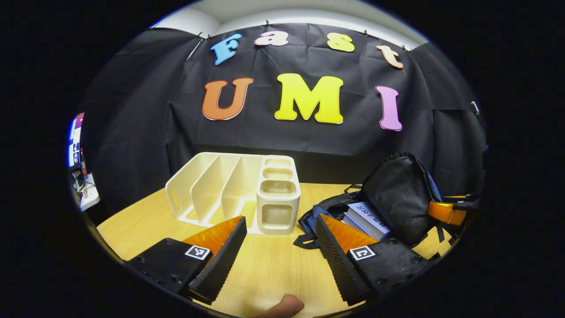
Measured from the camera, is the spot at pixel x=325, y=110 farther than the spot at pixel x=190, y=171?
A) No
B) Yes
B
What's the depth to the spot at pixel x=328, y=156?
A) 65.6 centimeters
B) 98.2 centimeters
A
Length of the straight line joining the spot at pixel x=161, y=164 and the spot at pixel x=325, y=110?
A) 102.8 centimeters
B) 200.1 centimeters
A
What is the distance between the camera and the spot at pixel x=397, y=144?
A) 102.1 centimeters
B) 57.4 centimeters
B
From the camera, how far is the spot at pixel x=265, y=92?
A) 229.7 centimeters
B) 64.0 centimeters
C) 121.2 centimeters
B
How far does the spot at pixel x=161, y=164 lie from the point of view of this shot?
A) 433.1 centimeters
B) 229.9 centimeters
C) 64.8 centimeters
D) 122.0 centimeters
C
